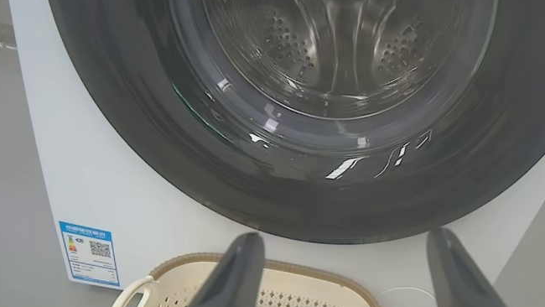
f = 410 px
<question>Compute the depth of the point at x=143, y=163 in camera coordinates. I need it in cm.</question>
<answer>51.1 cm</answer>
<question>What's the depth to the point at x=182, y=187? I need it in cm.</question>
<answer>47.6 cm</answer>
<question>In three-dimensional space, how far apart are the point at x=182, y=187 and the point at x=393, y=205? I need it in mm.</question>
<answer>228 mm</answer>
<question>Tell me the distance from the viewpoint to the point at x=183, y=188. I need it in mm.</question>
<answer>475 mm</answer>
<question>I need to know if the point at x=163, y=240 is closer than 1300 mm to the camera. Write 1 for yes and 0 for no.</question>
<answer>1</answer>
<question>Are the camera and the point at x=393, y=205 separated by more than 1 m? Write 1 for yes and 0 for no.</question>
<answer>0</answer>
